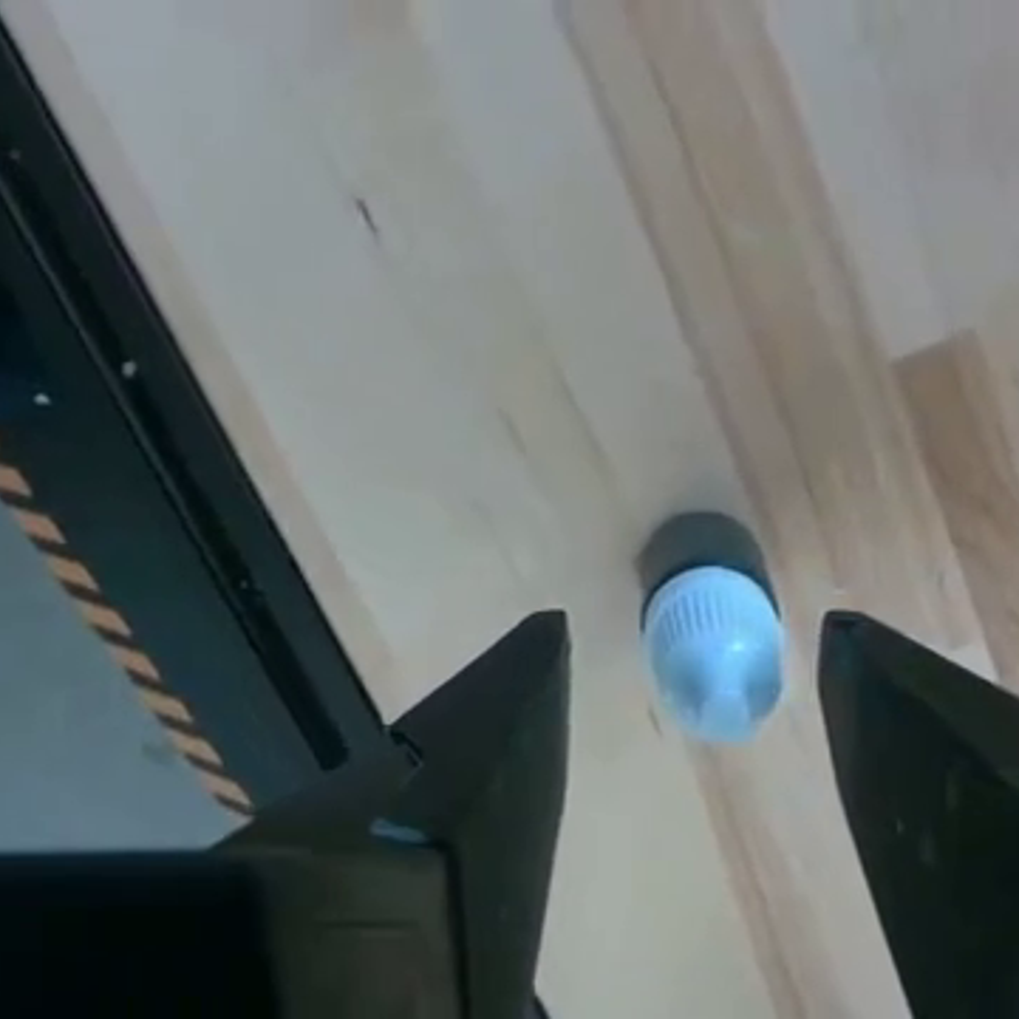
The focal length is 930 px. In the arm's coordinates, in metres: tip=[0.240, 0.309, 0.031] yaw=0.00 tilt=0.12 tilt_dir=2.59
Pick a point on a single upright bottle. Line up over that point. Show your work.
Single upright bottle: pixel (714, 652)
Where the gripper would land: (717, 663)
Offset right in the picture ≈ -0.001 m
Offset up in the picture ≈ 0.004 m
Picture right, in the arm's axes = (cos(yaw), sin(yaw)) = (cos(0.00), sin(0.00)) = (1.000, 0.000)
Picture up, in the arm's axes = (-sin(yaw), cos(yaw)) = (0.000, 1.000)
Move = offset right * picture right + offset up * picture up = -0.001 * (1.000, 0.000) + 0.004 * (0.000, 1.000) = (-0.001, 0.004) m
New position = tip + move = (0.240, 0.309) + (-0.001, 0.004) = (0.239, 0.313) m
Distance to move = sqrt((-0.001)^2 + 0.004^2) = 0.004 m
Already lined up (within 0.02 m)? 0.004 < 0.02, so yes
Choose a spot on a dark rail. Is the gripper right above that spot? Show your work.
Dark rail: pixel (154, 425)
Where the gripper would land: (717, 663)
Offset right in the picture ≈ -0.087 m
Offset up in the picture ≈ 0.020 m
Picture right, in the arm's axes = (cos(yaw), sin(yaw)) = (cos(0.00), sin(0.00)) = (1.000, 0.000)
Picture up, in the arm's axes = (-sin(yaw), cos(yaw)) = (0.000, 1.000)
Move = offset right * picture right + offset up * picture up = -0.087 * (1.000, 0.000) + 0.020 * (0.000, 1.000) = (-0.087, 0.020) m
New position = tip + move = (0.240, 0.309) + (-0.087, 0.020) = (0.153, 0.329) m
Distance to move = sqrt((-0.087)^2 + 0.020^2) = 0.089 m
Lined up (within 0.02 m)? 0.089 >= 0.02, so no
